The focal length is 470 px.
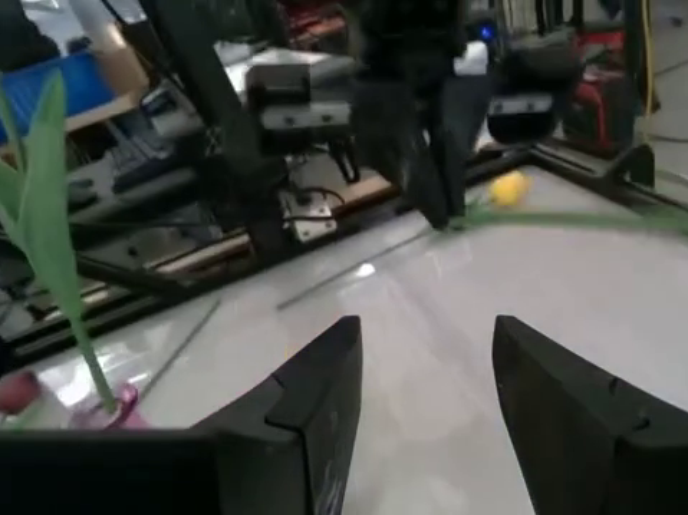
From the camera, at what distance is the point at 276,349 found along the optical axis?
1.534 ft

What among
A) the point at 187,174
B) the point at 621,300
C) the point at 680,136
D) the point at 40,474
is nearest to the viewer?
the point at 40,474

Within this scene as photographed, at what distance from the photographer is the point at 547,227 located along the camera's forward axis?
19.54 inches

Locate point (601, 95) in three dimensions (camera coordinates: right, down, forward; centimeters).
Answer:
(138.2, -87.3, 237.4)

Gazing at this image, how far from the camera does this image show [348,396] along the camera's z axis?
83mm

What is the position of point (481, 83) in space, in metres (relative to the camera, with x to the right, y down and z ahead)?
(0.075, -0.094, 0.246)

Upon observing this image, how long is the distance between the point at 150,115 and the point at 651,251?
1.200 metres

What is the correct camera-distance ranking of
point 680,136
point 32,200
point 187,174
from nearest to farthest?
point 32,200, point 187,174, point 680,136

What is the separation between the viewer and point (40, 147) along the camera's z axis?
0.659ft

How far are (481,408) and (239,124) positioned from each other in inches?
15.58

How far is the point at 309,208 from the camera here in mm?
662

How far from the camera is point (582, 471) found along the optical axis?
0.205 ft

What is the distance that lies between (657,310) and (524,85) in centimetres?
21.6

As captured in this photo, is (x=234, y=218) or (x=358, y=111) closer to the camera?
(x=358, y=111)

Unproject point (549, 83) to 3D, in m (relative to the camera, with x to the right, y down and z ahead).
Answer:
(0.119, -0.101, 0.260)

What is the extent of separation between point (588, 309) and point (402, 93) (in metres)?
0.251

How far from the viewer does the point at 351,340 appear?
0.290 ft

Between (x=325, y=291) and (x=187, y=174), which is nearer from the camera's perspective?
(x=325, y=291)

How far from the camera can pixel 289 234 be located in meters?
0.631

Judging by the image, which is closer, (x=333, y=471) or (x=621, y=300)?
(x=333, y=471)

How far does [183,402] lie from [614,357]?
37.0 centimetres

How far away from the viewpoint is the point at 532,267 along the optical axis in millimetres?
443

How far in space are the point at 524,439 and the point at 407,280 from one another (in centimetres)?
41.7
